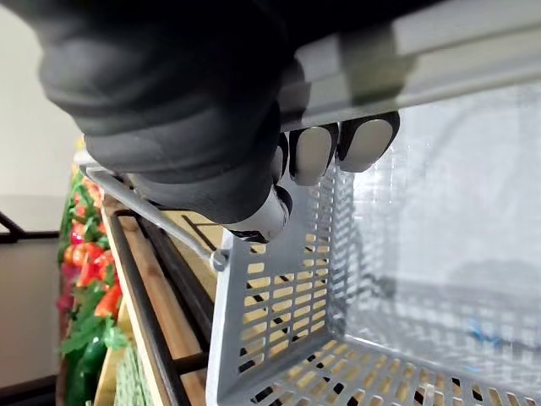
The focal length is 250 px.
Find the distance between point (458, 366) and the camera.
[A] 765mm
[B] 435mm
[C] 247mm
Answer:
C
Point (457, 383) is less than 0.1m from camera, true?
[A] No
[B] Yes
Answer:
A
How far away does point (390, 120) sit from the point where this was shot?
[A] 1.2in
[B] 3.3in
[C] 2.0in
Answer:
B
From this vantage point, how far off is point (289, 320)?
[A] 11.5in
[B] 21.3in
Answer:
A
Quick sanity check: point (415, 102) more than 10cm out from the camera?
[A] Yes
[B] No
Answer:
B
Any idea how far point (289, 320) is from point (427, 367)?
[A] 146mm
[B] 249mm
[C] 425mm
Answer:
A
